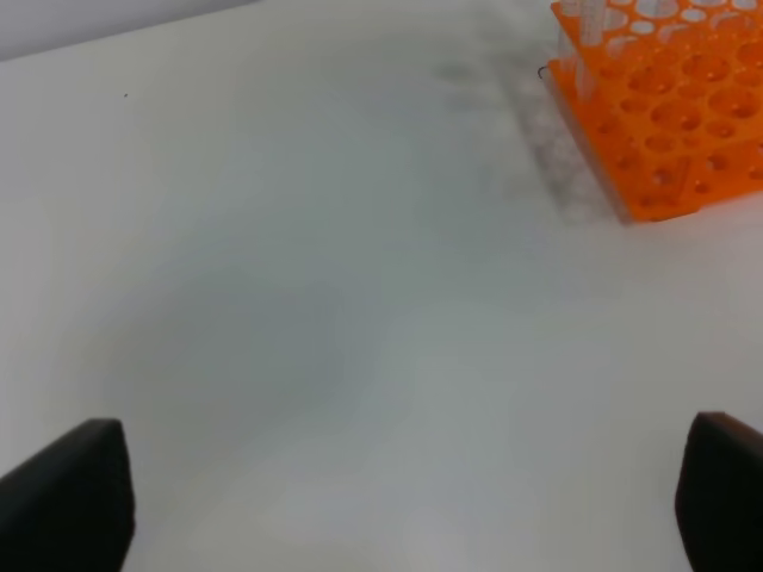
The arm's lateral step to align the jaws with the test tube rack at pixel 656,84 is 15.8 centimetres right.
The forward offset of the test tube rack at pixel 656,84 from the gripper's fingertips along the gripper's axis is 34.5 centimetres.
